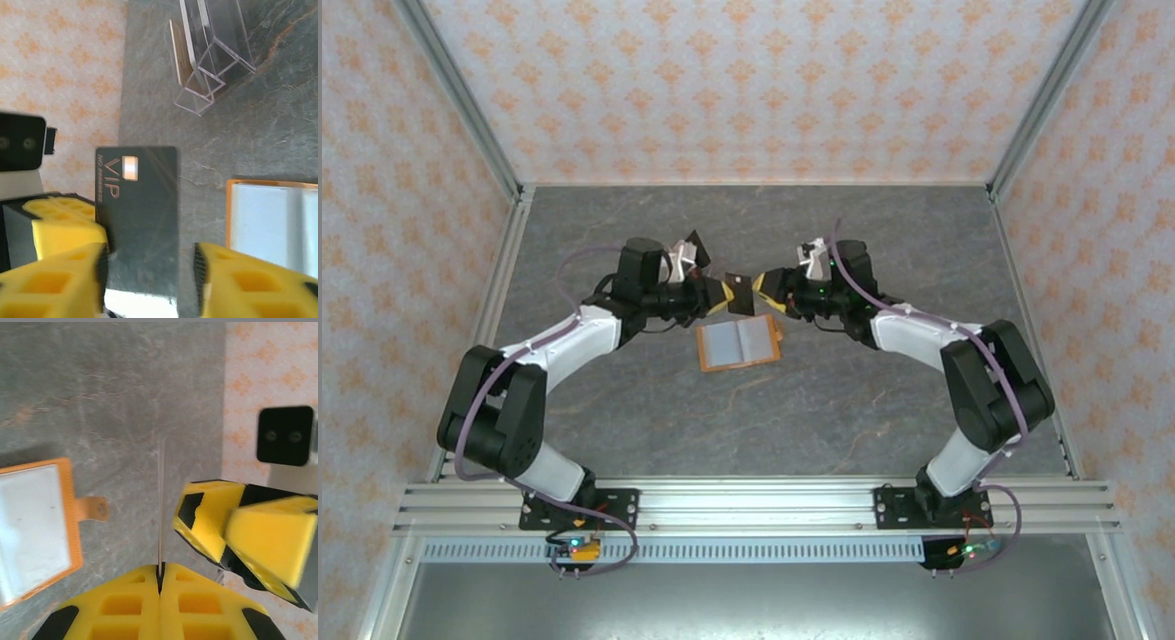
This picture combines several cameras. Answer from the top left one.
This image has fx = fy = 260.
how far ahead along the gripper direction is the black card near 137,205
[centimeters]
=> 3.1
